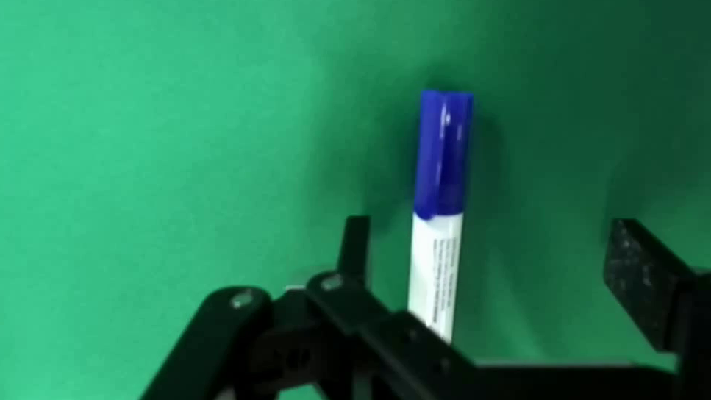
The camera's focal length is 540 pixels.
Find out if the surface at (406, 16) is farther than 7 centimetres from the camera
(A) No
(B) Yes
(B) Yes
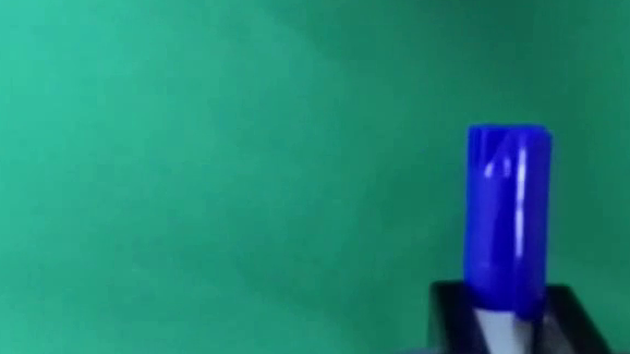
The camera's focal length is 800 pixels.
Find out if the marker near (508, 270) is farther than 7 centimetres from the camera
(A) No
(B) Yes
(B) Yes
